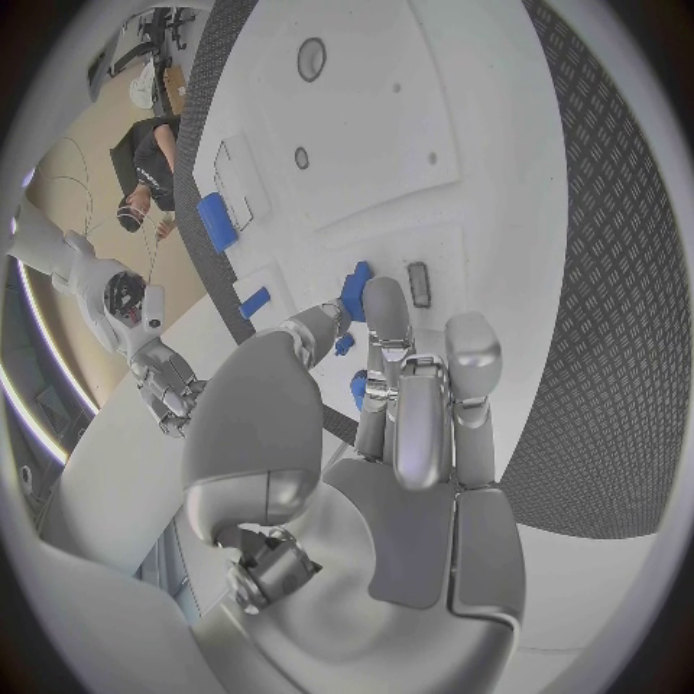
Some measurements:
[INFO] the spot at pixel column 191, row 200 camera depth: 0.28 m.
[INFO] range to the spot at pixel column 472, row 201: 0.07 m.
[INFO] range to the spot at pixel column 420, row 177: 0.08 m.
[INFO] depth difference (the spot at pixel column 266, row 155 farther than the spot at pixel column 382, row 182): 0.04 m.
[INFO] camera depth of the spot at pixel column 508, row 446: 0.13 m.
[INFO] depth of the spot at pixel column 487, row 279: 0.09 m.
